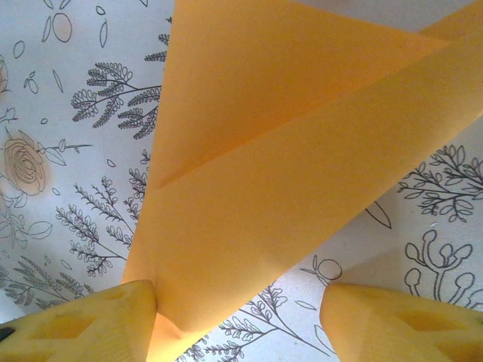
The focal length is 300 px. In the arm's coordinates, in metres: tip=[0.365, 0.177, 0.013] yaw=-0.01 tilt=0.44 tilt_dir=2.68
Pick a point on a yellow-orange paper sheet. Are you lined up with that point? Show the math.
Yellow-orange paper sheet: pixel (282, 90)
Spot straight below the gripper: (247, 292)
Error right in the image ≈ 0.010 m
Error up in the image ≈ 0.061 m
Image right, in the arm's axes = (cos(yaw), sin(yaw)) = (cos(-0.01), sin(-0.01)) = (1.000, -0.010)
Image up, in the arm's axes = (-sin(yaw), cos(yaw)) = (0.010, 1.000)
Move = error right × image right + error up × image up = 0.010 × (1.000, -0.010) + 0.061 × (0.010, 1.000) = (0.011, 0.061) m
New position = tip + move = (0.365, 0.177) + (0.011, 0.061) = (0.376, 0.238) m
Distance to move = √(0.011² + 0.061²) = 0.062 m
Lined up (within 0.02 m)? 0.062 ≥ 0.02, so no
